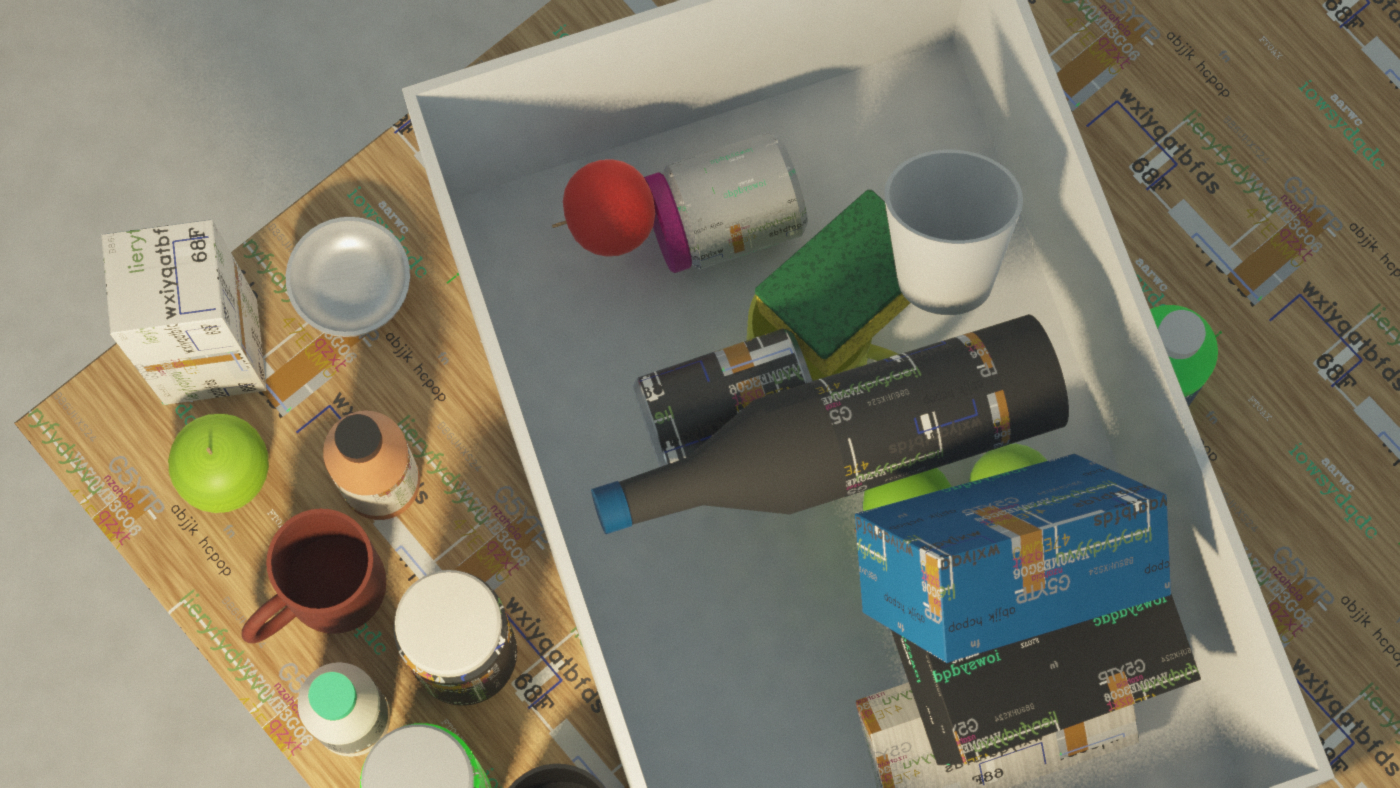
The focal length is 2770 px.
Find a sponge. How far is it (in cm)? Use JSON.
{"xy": [837, 286], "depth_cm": 182.6}
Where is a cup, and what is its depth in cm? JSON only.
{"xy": [950, 212], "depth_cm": 180.7}
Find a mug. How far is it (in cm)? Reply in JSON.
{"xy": [320, 576], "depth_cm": 191.2}
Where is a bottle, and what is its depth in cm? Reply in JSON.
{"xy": [372, 465], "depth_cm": 181.8}
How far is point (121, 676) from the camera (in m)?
2.716
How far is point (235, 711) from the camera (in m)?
2.708
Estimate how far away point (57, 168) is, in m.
2.847
